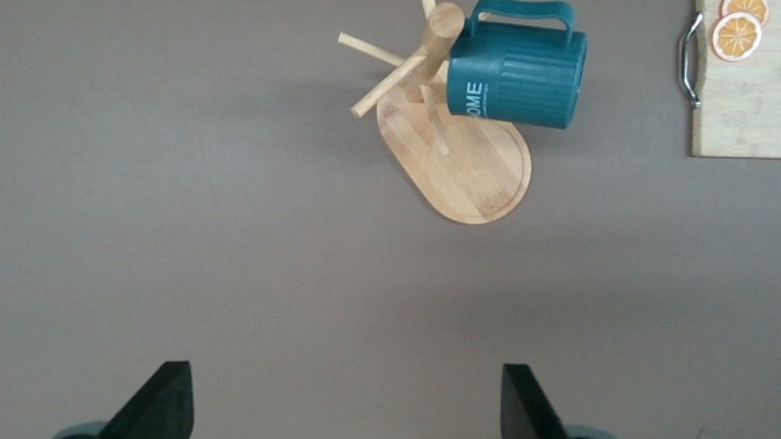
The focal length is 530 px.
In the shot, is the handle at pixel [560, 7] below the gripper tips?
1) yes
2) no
2) no
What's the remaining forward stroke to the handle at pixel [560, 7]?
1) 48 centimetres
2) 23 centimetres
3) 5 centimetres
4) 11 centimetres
2) 23 centimetres
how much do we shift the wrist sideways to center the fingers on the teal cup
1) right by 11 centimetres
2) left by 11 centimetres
1) right by 11 centimetres
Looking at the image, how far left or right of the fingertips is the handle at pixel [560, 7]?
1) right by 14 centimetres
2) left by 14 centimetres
1) right by 14 centimetres
